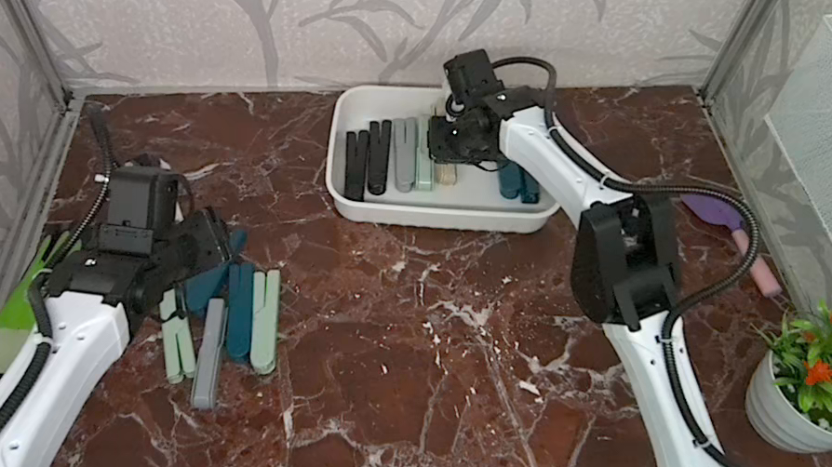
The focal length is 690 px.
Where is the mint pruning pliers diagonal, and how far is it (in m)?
(428, 173), 1.076 m
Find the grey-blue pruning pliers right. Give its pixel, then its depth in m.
(406, 134), 1.137 m
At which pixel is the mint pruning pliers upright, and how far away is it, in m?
(267, 288), 0.957 m
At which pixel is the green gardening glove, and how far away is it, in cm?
(14, 333), 92.8 cm
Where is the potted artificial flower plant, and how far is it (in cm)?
(820, 385), 74.2 cm
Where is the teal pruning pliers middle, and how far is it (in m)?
(242, 276), 0.969 m
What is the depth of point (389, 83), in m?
1.26
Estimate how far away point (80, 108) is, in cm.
122.4
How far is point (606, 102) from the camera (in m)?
1.22
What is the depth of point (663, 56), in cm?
122.6
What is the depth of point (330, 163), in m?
1.04
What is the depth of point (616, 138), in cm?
117.3
